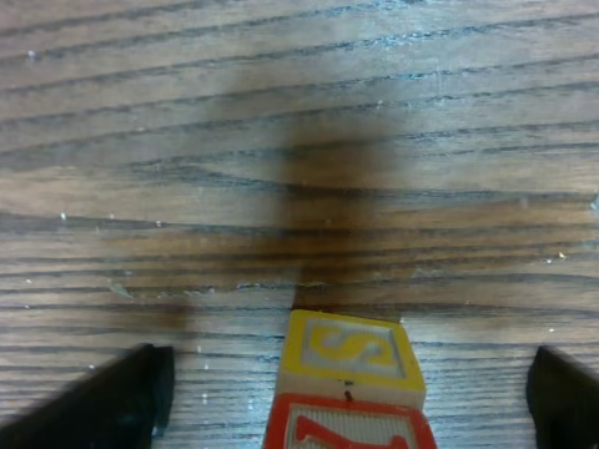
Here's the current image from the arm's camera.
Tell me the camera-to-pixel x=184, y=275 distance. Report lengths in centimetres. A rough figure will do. 11 cm
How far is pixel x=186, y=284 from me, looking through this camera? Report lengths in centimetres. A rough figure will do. 11 cm
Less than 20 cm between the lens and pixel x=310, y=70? yep
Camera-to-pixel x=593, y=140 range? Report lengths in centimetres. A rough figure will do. 9 cm
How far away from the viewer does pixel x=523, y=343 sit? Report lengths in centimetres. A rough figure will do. 11 cm
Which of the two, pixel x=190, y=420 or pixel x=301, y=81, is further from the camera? pixel x=190, y=420
